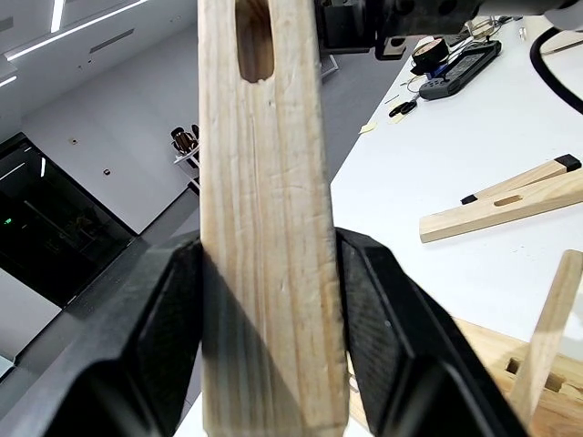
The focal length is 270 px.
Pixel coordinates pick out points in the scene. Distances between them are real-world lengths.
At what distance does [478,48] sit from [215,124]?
2.999 ft

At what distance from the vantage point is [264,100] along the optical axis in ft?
0.284

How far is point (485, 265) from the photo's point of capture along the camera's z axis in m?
0.300

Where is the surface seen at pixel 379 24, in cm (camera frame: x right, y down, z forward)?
(5.1, -11.4, 15.3)

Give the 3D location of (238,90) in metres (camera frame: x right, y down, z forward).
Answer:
(-0.016, -0.044, 0.087)

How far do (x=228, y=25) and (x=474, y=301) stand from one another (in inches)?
12.37

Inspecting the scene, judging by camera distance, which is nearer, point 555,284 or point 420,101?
point 555,284

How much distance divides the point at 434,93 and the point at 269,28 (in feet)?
2.411

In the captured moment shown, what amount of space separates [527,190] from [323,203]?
344mm

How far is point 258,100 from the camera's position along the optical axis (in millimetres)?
87

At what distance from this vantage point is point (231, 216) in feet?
0.269

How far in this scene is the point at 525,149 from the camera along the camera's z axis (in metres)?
0.388

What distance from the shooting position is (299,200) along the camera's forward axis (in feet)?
0.269

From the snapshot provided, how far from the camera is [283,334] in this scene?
0.075m

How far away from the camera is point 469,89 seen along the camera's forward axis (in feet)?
2.052

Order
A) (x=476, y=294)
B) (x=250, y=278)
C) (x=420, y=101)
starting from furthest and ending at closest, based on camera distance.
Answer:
1. (x=420, y=101)
2. (x=476, y=294)
3. (x=250, y=278)

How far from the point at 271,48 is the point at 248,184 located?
4.9cm

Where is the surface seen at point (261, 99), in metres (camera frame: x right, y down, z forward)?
(-0.008, -0.041, 0.087)

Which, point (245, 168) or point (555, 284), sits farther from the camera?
point (555, 284)

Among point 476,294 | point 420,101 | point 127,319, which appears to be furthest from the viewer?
point 420,101

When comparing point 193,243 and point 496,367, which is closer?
point 193,243

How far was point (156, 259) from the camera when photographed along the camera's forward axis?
0.227 ft

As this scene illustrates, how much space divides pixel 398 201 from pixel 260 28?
428 millimetres
